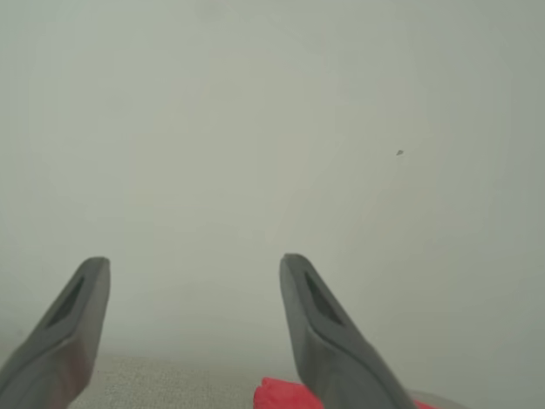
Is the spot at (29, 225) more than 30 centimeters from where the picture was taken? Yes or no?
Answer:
yes
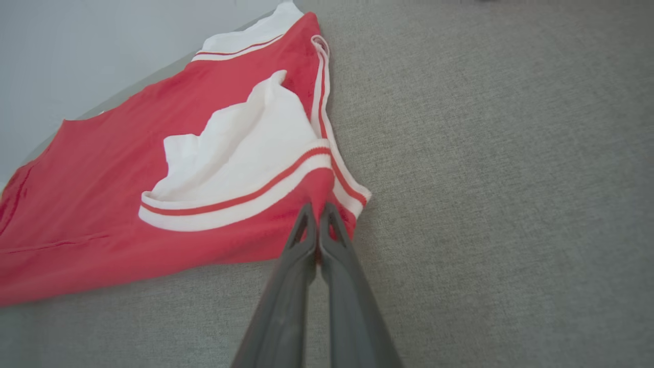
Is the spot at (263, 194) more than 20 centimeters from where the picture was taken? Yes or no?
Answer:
no
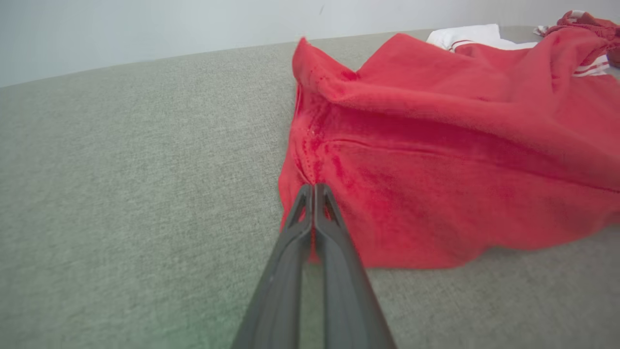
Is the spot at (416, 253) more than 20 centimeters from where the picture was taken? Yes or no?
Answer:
no
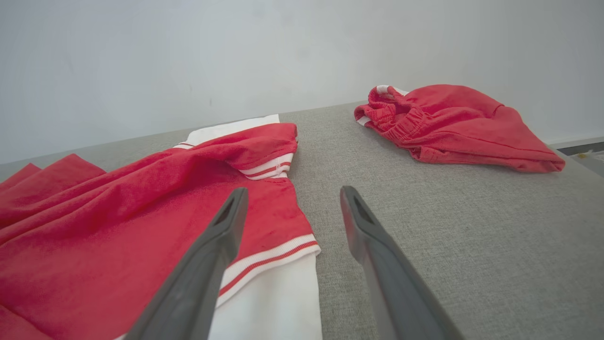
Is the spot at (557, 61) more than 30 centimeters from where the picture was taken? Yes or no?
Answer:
yes
